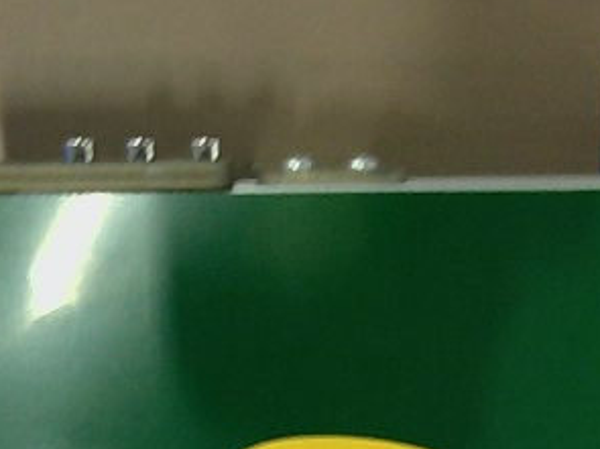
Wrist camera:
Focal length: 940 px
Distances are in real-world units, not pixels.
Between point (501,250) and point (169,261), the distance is 0.071 metres.
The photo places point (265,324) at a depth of 0.203 metres.
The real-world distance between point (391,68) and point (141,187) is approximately 0.097 metres.
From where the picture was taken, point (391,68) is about 0.270 metres away.
